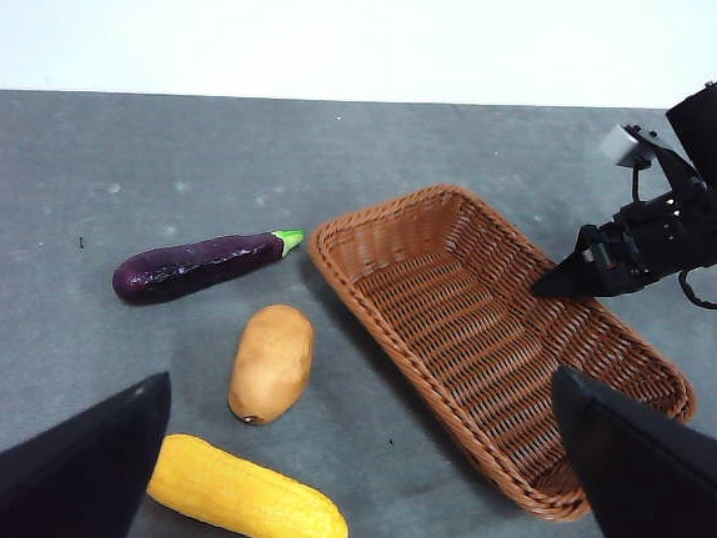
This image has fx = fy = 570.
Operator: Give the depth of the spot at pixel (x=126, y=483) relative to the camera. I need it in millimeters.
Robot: 110 millimeters
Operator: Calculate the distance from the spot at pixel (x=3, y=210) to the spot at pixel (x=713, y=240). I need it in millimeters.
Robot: 586 millimeters
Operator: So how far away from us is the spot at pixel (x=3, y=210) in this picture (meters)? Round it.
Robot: 0.53 meters
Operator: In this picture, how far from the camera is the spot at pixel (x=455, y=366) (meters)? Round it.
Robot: 0.47 meters
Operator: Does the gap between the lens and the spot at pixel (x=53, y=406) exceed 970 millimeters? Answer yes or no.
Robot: no
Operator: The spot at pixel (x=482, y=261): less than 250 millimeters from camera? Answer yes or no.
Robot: no
